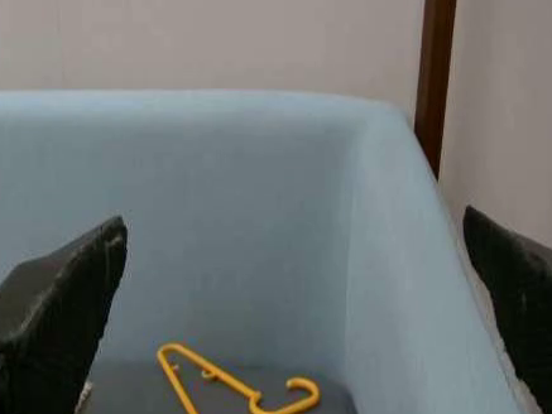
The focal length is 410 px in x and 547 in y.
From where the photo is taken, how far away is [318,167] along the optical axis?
28.20 inches

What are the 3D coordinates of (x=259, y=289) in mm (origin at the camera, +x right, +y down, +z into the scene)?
(-31, 114, 751)

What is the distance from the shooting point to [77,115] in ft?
2.376

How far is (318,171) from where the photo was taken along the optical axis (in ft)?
2.353

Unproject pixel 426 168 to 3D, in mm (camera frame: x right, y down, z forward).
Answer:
(220, -42, 614)

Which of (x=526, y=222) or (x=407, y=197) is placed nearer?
(x=407, y=197)

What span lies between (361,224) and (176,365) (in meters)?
0.372

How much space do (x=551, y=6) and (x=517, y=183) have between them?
0.258 m

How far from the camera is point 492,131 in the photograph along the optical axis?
853 millimetres

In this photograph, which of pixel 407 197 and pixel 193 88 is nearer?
pixel 407 197

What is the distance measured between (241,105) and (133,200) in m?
0.233

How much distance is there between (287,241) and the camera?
0.736 metres

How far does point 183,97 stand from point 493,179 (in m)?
0.644

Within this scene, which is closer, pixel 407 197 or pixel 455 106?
pixel 407 197

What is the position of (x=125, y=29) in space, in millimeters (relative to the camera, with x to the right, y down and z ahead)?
(-297, -261, 805)

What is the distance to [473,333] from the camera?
1.296 feet

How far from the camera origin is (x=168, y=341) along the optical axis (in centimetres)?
76.7

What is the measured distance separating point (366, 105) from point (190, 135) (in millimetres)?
315

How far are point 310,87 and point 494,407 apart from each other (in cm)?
58.4

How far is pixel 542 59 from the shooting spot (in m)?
0.823

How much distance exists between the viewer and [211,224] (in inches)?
28.88
